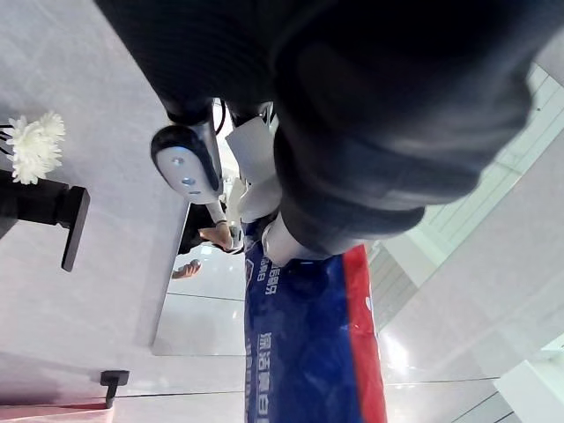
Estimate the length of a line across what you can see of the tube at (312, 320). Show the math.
Real span ~ 5.2 cm
Endpoints: (245, 320), (373, 320)
Apparent span = 373 - 245 = 128 px
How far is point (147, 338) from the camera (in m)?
0.57
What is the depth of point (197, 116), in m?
0.09
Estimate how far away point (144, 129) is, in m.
0.34
